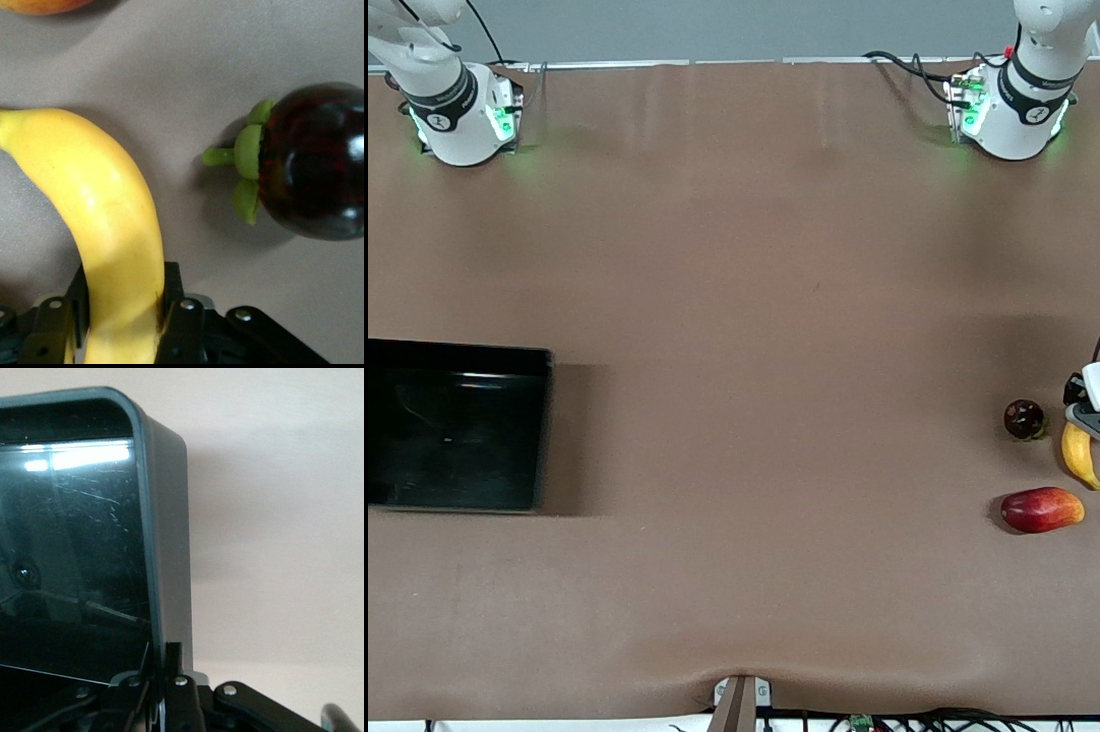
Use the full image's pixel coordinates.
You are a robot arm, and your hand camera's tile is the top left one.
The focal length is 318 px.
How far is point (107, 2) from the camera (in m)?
0.148
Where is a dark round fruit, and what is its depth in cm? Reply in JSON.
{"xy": [331, 159], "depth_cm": 10.7}
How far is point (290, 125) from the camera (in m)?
0.115
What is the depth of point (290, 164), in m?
0.112
